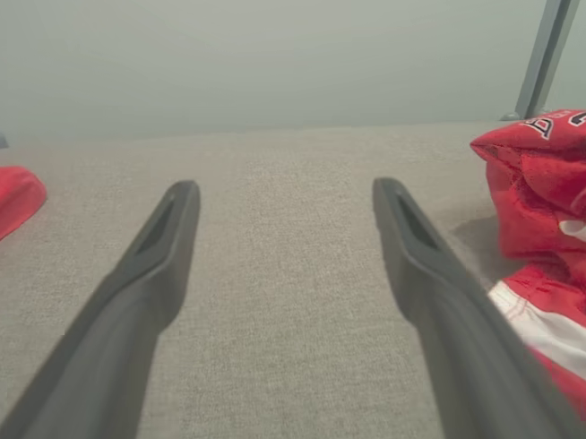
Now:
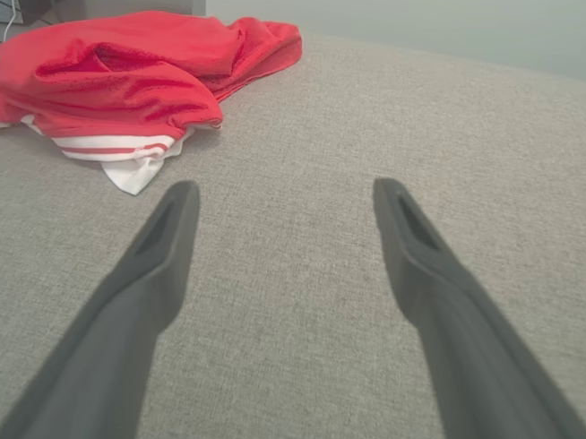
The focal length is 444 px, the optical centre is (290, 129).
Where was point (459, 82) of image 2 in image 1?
[237, 182]
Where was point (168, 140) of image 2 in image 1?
out of view
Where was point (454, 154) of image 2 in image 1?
[216, 304]
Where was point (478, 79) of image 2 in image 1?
[260, 168]
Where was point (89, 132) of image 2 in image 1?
out of view
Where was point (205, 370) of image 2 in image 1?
out of view
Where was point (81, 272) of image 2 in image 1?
out of view
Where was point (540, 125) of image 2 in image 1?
[321, 218]
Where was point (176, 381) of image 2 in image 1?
out of view
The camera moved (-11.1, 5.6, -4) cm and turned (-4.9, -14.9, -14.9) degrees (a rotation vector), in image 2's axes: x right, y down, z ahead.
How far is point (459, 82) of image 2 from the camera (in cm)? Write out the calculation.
Match in image 1: (237, 182)
Lens distortion: small
Corrected for the turn = (237, 182) rotated by (4.9, 14.9, 14.9) degrees = (345, 144)
Parallax in x = 345 - 459 = -114 px
Pixels from centre = 345 - 290 = 55 px
Depth = (focal length * move right - pixels from centre * move ahead) / parallax = (444 * (-11.1) - 55 * (-4)) / (-114) = (-4928.4 - (-220)) / (-114) = -4708.4 / (-114) = 41.3 cm
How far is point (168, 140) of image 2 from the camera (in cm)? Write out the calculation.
Match in image 1: out of view, so can't triangulate
Depth ≈ 26.8 cm
